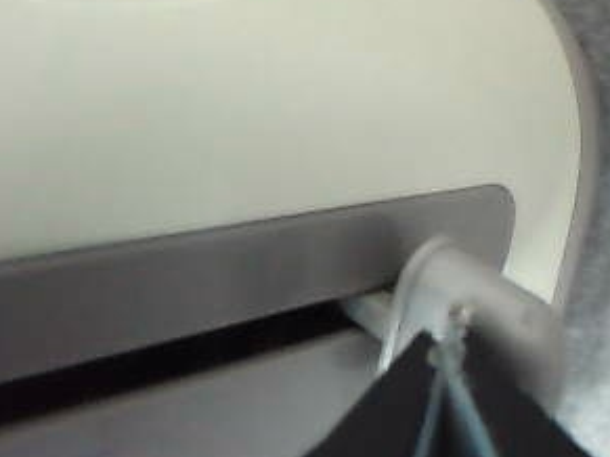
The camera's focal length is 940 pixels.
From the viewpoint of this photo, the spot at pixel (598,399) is 8.3in away.
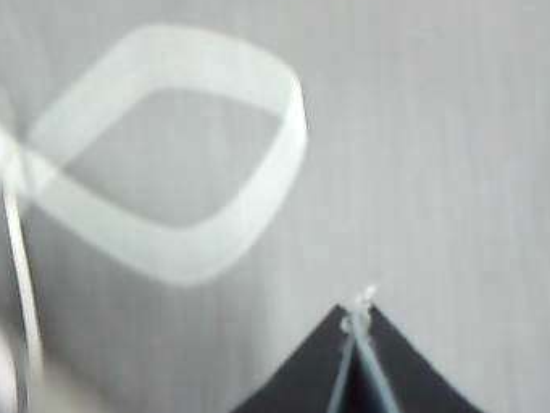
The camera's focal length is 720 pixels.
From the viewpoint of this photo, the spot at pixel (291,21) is 24.1in away.
